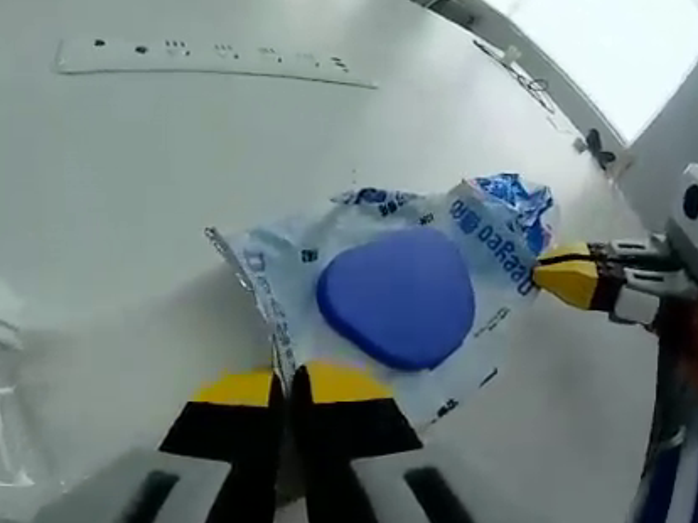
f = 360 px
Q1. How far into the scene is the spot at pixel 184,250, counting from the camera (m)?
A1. 0.142 m

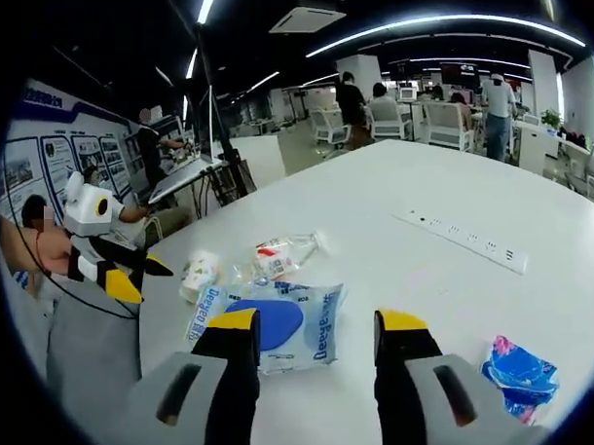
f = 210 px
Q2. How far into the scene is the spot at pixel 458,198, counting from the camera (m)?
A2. 0.379 m

